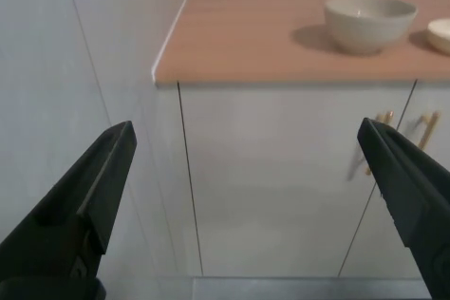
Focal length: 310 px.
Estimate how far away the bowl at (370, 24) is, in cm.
46.3
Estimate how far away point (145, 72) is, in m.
0.396
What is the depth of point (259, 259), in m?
0.845
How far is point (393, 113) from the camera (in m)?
0.529
